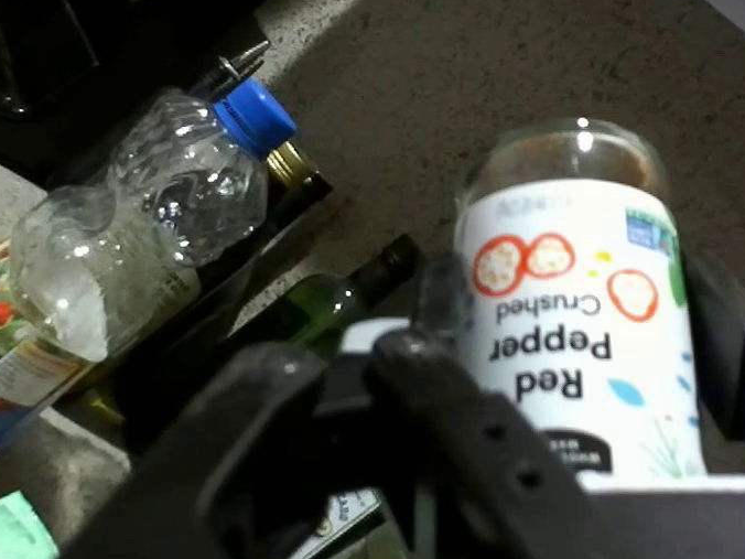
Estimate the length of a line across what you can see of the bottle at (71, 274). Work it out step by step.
Real span: about 9.4 cm
Edge pixels: (22, 218), (131, 343)
Span in the image = sqrt((131 - 22)^2 + (343 - 218)^2) = 166 px
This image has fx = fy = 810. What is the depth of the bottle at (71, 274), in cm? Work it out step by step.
Depth = focal length * real span / span in the image = 810 * 9.4 / 166 = 45.9 cm
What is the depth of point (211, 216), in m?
0.45
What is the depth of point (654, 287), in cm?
14.6
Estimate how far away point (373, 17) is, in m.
0.83
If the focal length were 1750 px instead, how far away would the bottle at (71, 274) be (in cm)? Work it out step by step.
Depth = focal length * real span / span in the image = 1750 * 9.4 / 166 = 99.1 cm
